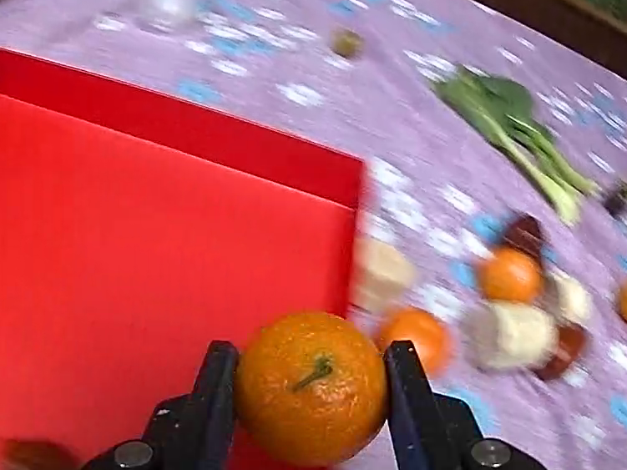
the red tray seen at (61, 233) or the orange seen at (311, 383) nearer to camera

Closer: the orange

would the orange seen at (311, 383) be more than 8.3 cm across
Write 1 for yes and 0 for no.

0

